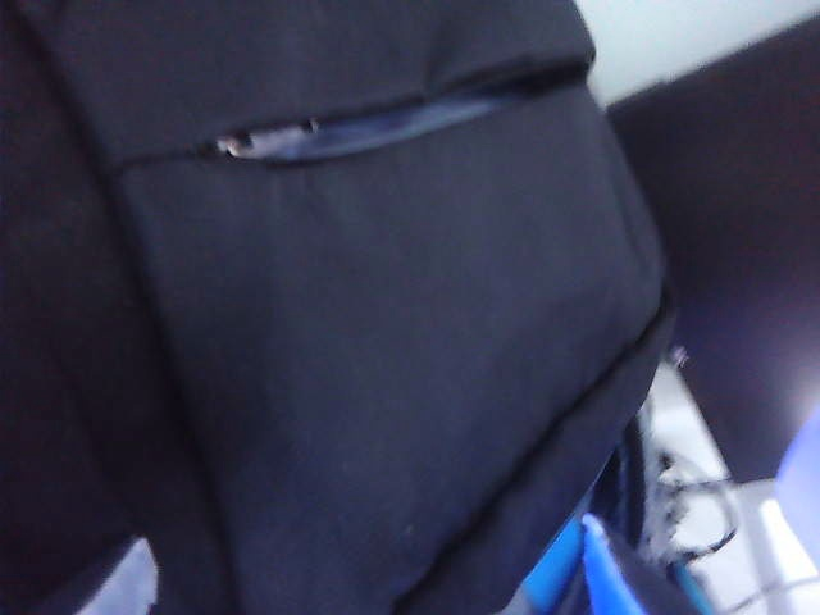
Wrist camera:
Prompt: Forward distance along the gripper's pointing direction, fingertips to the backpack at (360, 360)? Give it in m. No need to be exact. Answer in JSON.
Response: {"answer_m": 0.06}

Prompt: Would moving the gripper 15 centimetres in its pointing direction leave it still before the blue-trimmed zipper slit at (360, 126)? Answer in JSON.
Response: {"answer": false}

